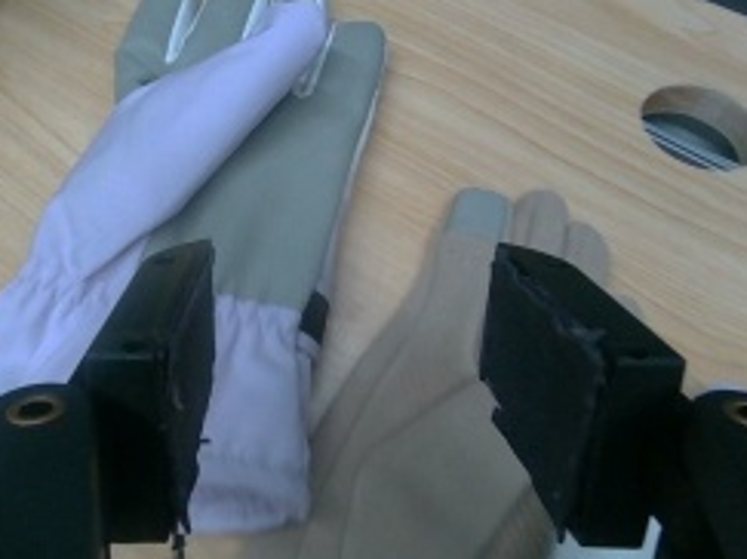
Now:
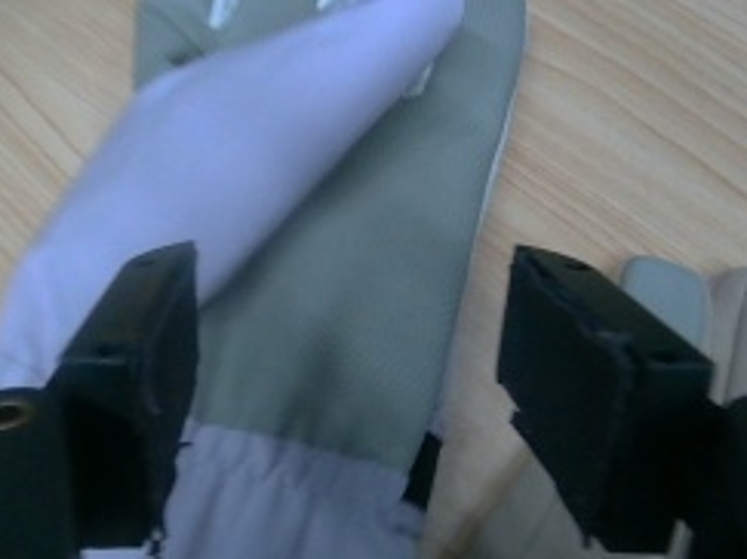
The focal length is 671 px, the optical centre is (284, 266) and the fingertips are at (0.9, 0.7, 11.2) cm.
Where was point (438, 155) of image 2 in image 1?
[319, 131]
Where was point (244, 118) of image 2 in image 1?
[186, 106]
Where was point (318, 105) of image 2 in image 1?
[233, 95]
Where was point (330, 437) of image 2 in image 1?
[250, 292]
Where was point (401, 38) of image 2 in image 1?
[284, 51]
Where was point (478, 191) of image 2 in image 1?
[349, 155]
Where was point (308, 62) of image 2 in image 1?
[226, 70]
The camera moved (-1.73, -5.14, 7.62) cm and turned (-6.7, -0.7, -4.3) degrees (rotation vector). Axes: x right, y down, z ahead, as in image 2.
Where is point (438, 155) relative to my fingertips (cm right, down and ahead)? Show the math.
Same point in image 1: (319, 131)
Lens distortion: small
With the camera's turn undone = (319, 131) rotated by (6.7, 0.7, 4.3) degrees = (342, 50)
Shift in y = 50 - 155 = -105 px
Pixels from centre = 50 - 266 = -216 px
Depth = (focal length * move down - pixels from centre * move ahead) / shift = (671 * (-5.14) - (-216) * 7.62) / (-105) = (-3448.94 - (-1645.92)) / (-105) = -1803.02 / (-105) = 17.2 cm
Right of the camera = (x - centre x) * depth / focal length = (438 - 284) * 17.2 / 671 = 3.9 cm
Down from the camera = (y - centre y) * depth / focal length = (155 - 266) * 17.2 / 671 = -2.8 cm
From the fingertips = (right, down, depth) - fingertips = (3.9, -2.8, 17.2) - (0.9, 0.7, 11.2) = (3.0, -3.5, 6.0) cm
Would the fingertips close on that exact spot? no
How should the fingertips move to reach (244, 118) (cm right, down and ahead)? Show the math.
Same point in image 1: (186, 106)
Lens distortion: small
With the camera's turn undone = (186, 106) rotated by (6.7, 0.7, 4.3) degrees = (207, 14)
Shift in y = 14 - 118 = -104 px
Pixels from centre = 14 - 266 = -252 px
Depth = (focal length * move down - pixels from centre * move ahead) / shift = (671 * (-5.14) - (-252) * 7.62) / (-104) = (-3448.94 - (-1920.24)) / (-104) = -1528.7 / (-104) = 14.7 cm
Right of the camera = (x - centre x) * depth / focal length = (244 - 284) * 14.7 / 671 = -0.9 cm
Down from the camera = (y - centre y) * depth / focal length = (118 - 266) * 14.7 / 671 = -3.2 cm
From the fingertips = (right, down, depth) - fingertips = (-0.9, -3.2, 14.7) - (0.9, 0.7, 11.2) = (-1.8, -3.9, 3.5) cm
Would the fingertips close on that exact spot? no
